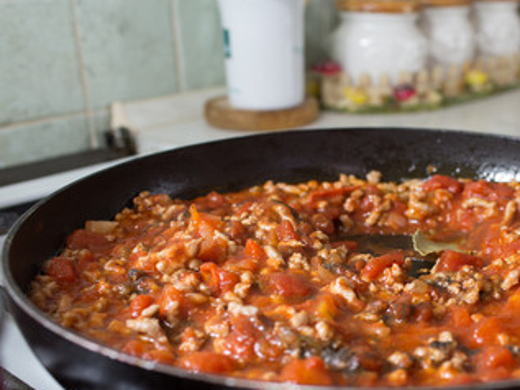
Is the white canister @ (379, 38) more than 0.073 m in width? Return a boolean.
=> True
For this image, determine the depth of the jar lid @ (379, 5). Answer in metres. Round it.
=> Around 1.3 m
